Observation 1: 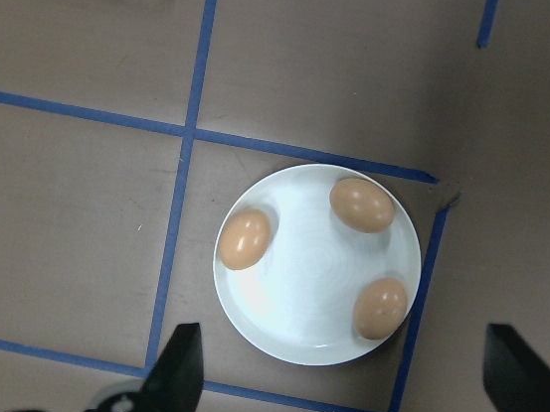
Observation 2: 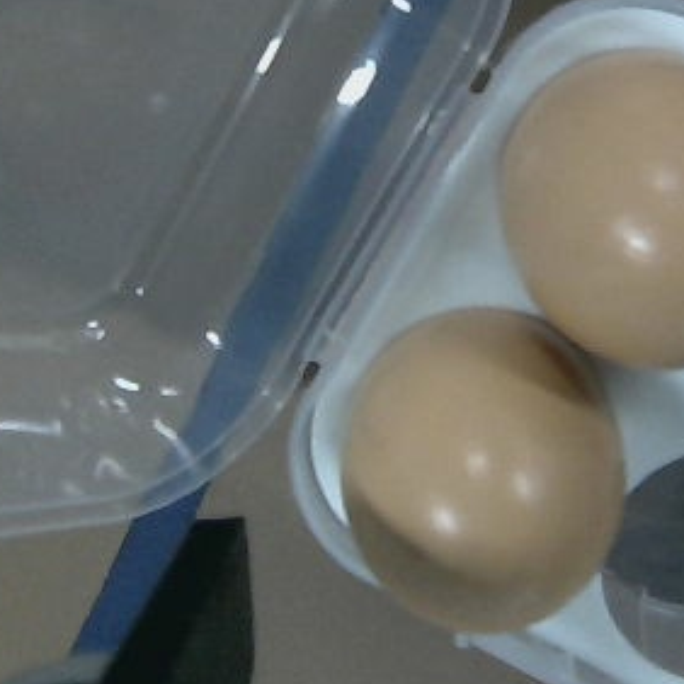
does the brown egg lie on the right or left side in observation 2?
right
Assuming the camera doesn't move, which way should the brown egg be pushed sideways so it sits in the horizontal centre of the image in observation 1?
left
